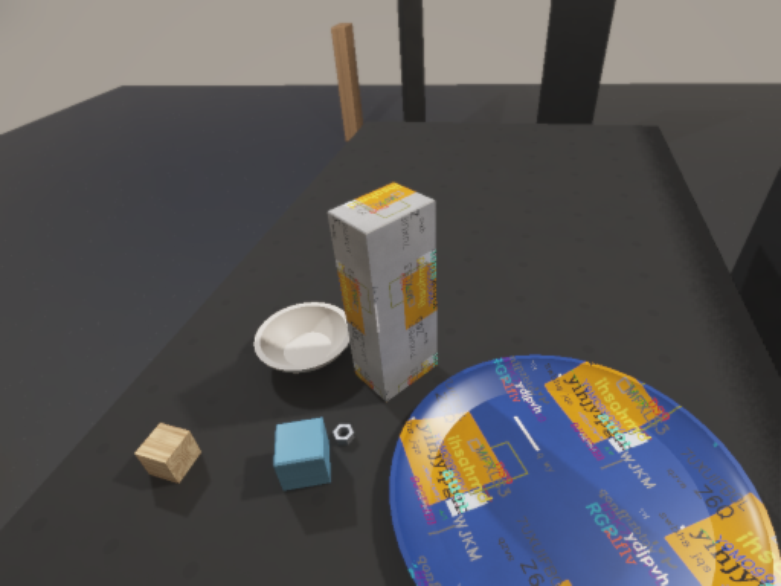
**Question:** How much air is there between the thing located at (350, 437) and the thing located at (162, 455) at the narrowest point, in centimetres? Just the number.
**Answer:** 9.7

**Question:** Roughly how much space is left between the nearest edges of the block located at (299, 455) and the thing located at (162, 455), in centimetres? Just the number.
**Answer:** 6.2

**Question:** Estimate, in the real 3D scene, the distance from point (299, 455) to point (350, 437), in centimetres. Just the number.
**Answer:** 4.8

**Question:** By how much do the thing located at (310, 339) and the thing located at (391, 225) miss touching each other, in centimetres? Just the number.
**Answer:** 1.0

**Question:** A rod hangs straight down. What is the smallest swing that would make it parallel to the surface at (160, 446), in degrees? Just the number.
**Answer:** 90

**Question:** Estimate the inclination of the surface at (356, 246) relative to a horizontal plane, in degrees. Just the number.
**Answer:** 90

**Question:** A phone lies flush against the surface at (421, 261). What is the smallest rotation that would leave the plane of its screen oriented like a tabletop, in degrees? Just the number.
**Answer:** 90

